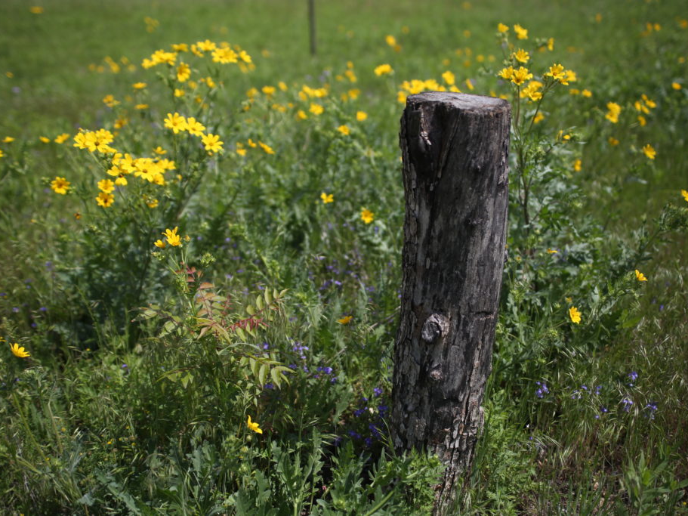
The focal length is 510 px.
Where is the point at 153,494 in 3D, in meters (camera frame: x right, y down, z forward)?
(-0.69, 0.86, 1.86)

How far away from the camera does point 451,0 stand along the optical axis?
1411 cm

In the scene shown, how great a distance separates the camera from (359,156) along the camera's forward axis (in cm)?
368

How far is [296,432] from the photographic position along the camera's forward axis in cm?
210

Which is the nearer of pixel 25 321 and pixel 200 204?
pixel 25 321

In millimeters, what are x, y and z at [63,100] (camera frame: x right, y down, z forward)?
(-3769, -2115, 6910)

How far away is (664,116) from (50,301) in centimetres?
570

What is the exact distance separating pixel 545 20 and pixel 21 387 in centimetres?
1191

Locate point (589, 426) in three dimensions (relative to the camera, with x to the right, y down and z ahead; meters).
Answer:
(1.02, 0.70, 2.07)

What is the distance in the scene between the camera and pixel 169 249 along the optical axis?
2248 mm

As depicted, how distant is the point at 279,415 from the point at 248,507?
463mm

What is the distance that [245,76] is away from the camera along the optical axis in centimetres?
753

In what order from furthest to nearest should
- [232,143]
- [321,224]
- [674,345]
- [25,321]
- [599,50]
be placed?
[599,50] > [232,143] > [321,224] > [25,321] > [674,345]

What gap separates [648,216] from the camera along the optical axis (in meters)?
3.47

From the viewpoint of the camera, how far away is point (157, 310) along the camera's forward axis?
2.10 metres

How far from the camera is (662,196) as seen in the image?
3.76 metres

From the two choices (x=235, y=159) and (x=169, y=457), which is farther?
(x=235, y=159)

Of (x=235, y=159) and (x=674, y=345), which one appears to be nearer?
(x=674, y=345)

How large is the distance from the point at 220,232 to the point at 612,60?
6.87 metres

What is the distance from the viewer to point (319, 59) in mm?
8310

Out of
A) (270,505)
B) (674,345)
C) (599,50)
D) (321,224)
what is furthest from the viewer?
(599,50)

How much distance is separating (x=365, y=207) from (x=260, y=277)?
0.81 metres

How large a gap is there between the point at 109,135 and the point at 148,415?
1.22 meters
